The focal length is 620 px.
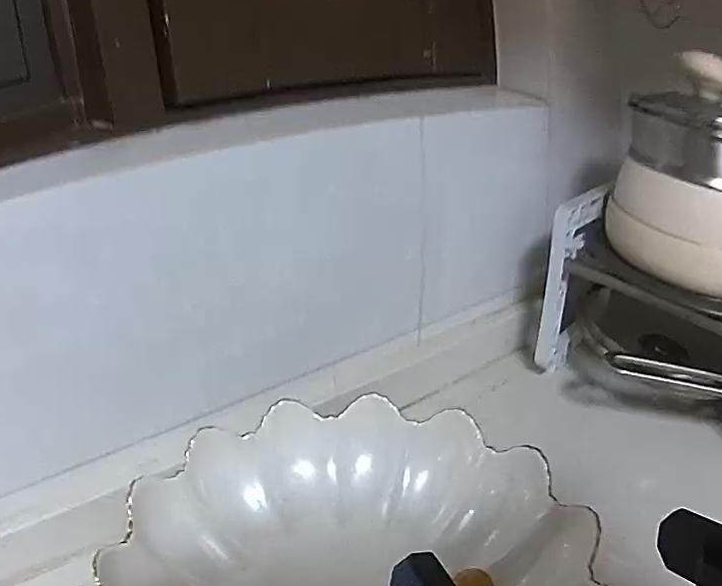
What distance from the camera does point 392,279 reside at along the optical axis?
488 millimetres

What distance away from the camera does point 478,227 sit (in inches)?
21.26

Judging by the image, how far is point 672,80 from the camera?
1.824 ft

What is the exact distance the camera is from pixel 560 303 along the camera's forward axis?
0.543 meters

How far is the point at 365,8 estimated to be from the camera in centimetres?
47.1

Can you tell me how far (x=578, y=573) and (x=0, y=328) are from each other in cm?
35.0

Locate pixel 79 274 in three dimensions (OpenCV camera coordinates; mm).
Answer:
(-155, -14, 317)

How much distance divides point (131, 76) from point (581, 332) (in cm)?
47.4

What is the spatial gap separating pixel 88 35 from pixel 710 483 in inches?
22.57

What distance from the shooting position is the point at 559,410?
53.2 cm

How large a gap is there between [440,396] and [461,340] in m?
0.054

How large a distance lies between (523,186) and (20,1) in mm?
450

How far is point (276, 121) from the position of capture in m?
0.404

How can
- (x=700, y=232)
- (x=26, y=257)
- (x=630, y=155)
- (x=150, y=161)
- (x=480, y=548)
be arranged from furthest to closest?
(x=630, y=155) > (x=700, y=232) > (x=480, y=548) > (x=150, y=161) > (x=26, y=257)

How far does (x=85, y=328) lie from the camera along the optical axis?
12.98 inches

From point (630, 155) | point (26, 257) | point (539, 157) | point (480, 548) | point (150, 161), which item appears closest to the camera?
point (26, 257)

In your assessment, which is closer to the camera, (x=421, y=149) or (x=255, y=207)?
(x=255, y=207)

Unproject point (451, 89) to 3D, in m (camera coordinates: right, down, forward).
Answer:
(0.091, -0.187, 0.547)

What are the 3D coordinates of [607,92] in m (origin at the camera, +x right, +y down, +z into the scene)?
(0.282, -0.224, 0.620)

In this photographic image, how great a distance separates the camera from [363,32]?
0.476 m

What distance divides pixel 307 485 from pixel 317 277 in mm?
144

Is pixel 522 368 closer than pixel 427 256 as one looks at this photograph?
No

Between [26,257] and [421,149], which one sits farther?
[421,149]
